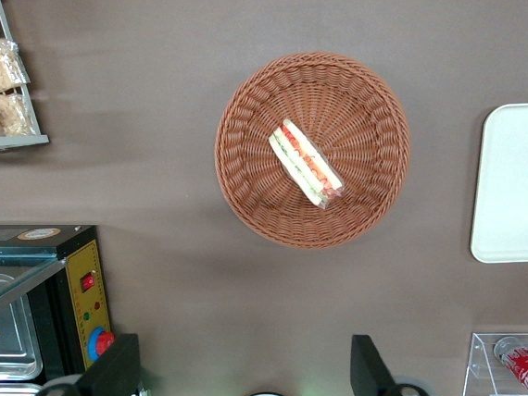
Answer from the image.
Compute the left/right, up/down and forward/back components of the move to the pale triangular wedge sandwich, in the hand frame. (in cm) 5.9 to the right, then 7.7 up, then 36.6 forward
